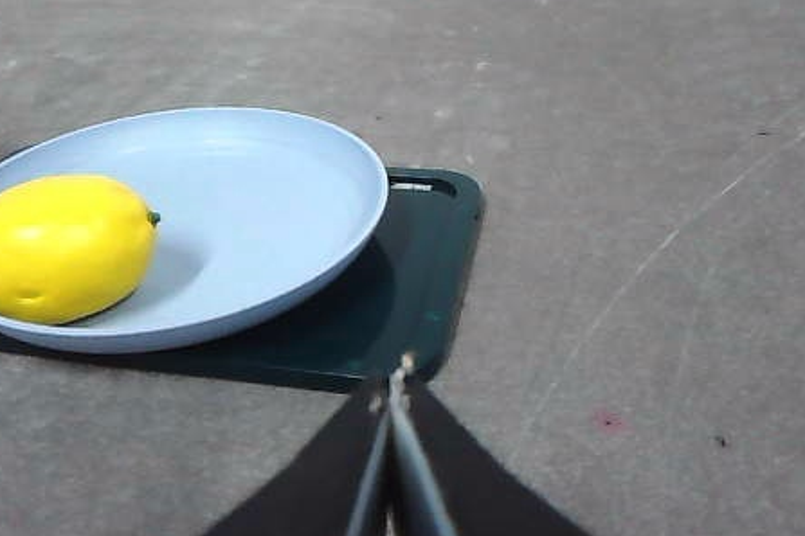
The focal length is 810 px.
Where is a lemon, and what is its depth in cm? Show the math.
Location: (54, 249)
Edge pixels: (49, 177), (49, 324)
Apparent size = 324 − 177 = 147 px
Actual size ≈ 5.8 cm
Depth = focal length × actual size / apparent size = 810 × 5.8 / 147 = 32.0 cm
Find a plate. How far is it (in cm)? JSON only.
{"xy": [274, 195], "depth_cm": 40.0}
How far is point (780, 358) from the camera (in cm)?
31.0
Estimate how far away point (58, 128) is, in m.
0.506
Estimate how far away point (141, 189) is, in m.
0.414
